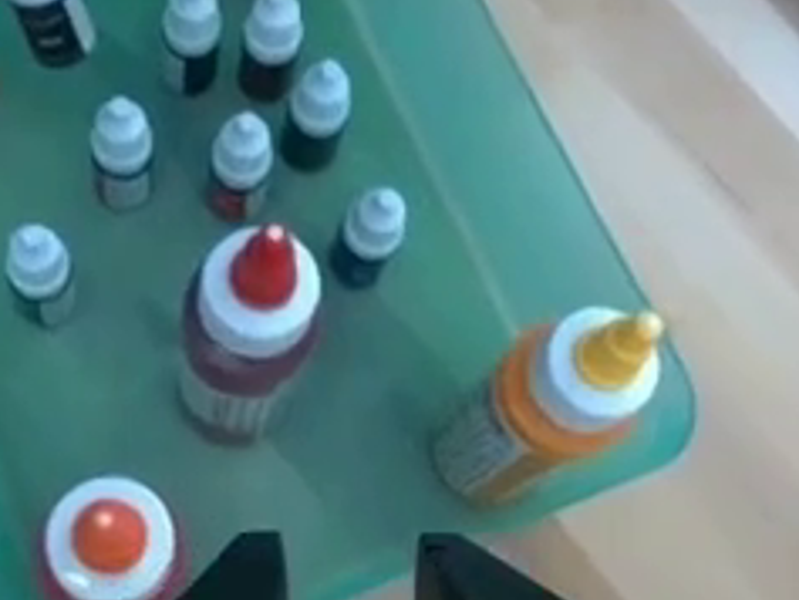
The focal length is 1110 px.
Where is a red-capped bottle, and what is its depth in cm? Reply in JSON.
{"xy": [254, 281], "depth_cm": 24.3}
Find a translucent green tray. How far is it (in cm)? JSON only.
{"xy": [52, 399], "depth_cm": 33.6}
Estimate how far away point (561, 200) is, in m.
0.371
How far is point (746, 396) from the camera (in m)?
0.359
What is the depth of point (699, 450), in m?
0.353
